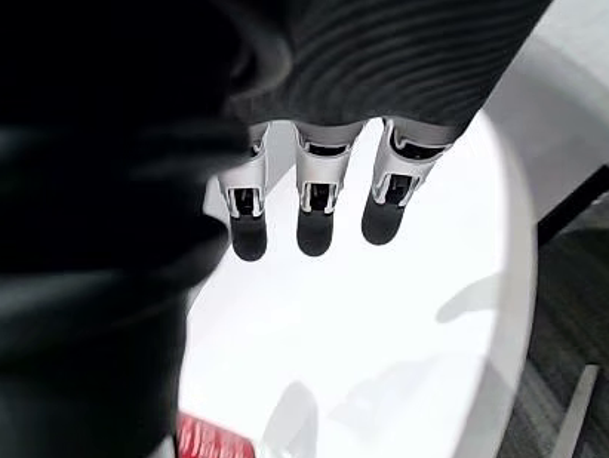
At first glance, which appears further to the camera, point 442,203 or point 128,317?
point 442,203

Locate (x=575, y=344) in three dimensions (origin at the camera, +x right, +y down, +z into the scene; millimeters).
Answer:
(437, 188, 722)

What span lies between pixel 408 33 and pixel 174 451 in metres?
0.077

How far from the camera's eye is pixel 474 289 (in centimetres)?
20.7

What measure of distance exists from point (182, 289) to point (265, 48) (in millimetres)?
32

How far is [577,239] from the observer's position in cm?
84.3

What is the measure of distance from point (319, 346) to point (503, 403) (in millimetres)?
118

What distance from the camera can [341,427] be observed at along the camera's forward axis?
0.731 feet

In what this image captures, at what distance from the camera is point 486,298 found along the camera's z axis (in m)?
0.199

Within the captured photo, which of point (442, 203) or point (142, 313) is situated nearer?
point (142, 313)

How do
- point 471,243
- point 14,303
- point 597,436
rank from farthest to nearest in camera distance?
1. point 597,436
2. point 471,243
3. point 14,303

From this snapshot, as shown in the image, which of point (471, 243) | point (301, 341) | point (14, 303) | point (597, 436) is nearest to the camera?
point (14, 303)

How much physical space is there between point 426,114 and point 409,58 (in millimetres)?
21

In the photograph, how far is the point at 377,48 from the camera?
0.066 meters

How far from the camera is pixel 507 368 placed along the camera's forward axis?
19.3 centimetres

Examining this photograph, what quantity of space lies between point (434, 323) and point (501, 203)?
6.9cm

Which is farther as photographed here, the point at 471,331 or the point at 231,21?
the point at 471,331

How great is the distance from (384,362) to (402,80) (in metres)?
0.180

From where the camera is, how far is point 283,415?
0.264 metres

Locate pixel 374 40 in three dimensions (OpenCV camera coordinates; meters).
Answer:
(0.010, -0.026, 0.065)

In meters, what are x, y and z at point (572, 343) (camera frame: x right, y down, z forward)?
(0.436, 0.187, 0.728)

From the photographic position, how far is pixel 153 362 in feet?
0.193

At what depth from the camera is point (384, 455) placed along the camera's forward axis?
0.632 ft
